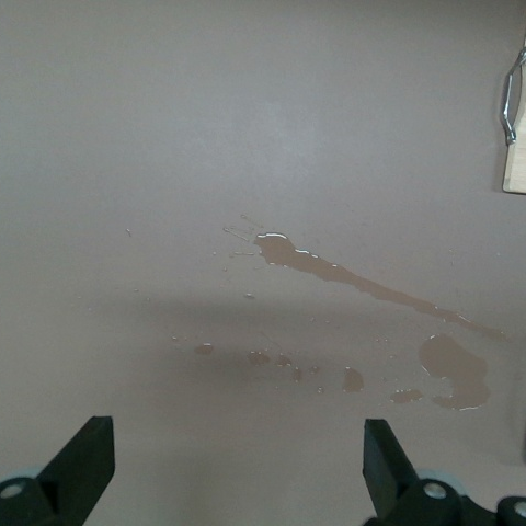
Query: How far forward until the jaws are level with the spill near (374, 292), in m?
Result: 0.409 meters more.
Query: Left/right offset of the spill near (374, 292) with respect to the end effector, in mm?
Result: 153 millimeters right, roughly.
